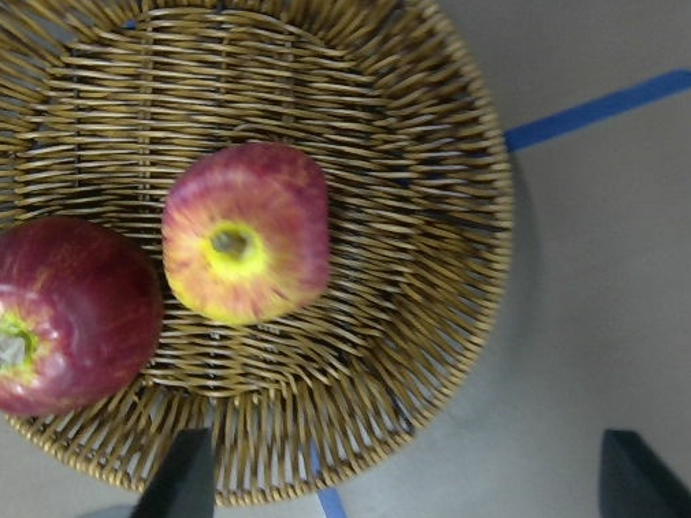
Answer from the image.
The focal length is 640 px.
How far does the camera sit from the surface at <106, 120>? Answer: 28.7 centimetres
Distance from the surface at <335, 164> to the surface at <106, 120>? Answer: 10.6 centimetres
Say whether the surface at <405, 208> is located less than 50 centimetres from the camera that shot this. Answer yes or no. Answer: yes
